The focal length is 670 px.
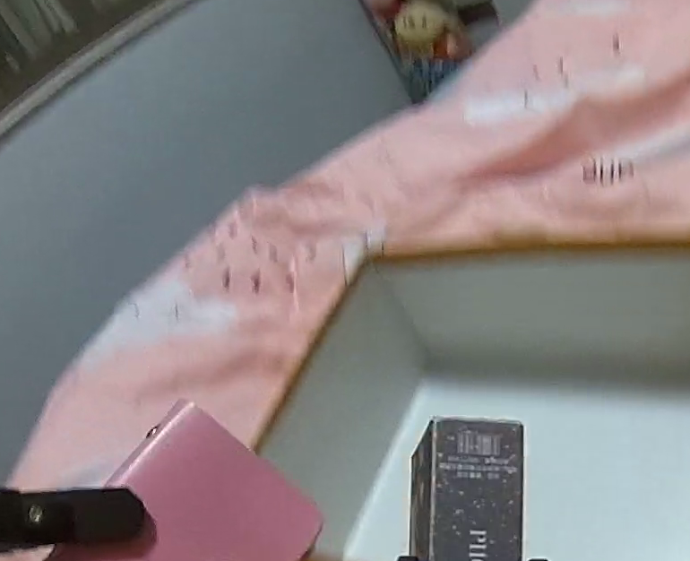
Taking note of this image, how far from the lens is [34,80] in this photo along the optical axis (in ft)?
5.037

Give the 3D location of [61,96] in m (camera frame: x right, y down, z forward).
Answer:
(-0.701, -0.470, 1.499)

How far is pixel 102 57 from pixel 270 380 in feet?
4.393

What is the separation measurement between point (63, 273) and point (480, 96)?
1.070 meters

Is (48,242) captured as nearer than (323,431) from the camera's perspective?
No

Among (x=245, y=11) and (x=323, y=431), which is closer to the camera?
(x=323, y=431)

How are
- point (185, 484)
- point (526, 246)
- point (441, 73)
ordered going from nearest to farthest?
point (185, 484) < point (526, 246) < point (441, 73)

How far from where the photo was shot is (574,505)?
0.365 m

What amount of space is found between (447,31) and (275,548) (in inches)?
85.35

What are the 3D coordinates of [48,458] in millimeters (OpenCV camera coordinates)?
(-248, 130, 498)

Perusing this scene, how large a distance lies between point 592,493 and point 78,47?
172.9 cm

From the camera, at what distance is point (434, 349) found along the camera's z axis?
1.685 feet

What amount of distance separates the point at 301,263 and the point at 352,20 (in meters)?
1.702

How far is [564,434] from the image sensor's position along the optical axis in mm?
407

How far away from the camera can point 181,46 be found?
1.739 meters

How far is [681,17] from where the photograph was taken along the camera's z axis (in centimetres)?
69.0

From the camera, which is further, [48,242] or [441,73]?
[441,73]

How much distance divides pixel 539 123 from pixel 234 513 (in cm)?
54.9

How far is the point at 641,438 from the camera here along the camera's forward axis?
0.373m

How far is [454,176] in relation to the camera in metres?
0.675

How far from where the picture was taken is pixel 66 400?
0.569 metres

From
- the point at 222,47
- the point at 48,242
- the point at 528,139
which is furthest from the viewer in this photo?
the point at 222,47

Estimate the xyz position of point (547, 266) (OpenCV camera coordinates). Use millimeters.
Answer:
(121, -10, 394)
